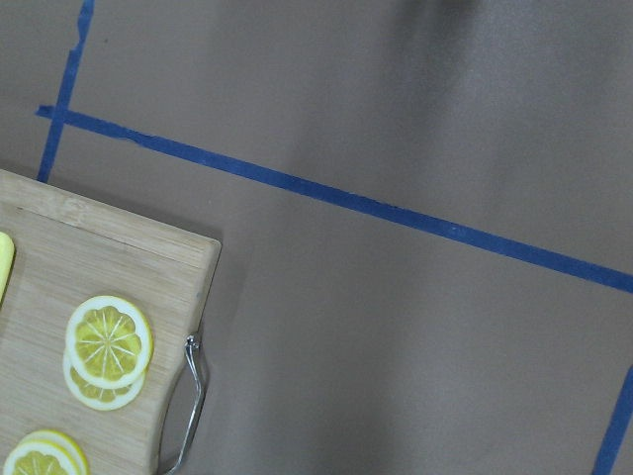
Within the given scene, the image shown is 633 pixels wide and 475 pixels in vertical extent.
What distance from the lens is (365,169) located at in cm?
28.0

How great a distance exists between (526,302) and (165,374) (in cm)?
22.3

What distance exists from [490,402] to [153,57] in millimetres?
303

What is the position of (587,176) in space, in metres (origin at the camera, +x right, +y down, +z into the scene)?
(0.152, -0.034, 0.259)

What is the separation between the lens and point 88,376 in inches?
11.27

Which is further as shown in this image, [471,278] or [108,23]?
[108,23]

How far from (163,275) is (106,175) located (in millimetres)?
84

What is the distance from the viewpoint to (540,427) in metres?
0.267

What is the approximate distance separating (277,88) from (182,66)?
0.066 meters

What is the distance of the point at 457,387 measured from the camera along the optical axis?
0.899 feet

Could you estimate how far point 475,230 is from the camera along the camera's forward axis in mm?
270

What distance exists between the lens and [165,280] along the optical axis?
11.18 inches

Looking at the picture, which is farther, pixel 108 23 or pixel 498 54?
pixel 108 23

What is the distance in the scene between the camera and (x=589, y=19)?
257 mm

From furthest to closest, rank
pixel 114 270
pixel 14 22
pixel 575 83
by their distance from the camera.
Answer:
pixel 14 22
pixel 114 270
pixel 575 83

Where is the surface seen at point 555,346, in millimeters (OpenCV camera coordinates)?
(137, 64, 264)

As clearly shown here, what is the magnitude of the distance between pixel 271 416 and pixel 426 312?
11.9 centimetres

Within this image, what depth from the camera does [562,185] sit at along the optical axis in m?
0.261

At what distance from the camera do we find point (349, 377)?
28.5 cm

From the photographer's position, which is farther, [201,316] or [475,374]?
[201,316]

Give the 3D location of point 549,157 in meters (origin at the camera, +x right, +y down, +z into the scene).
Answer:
(0.133, -0.045, 0.262)

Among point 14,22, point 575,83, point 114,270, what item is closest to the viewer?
point 575,83

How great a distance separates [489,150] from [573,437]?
17.3 centimetres
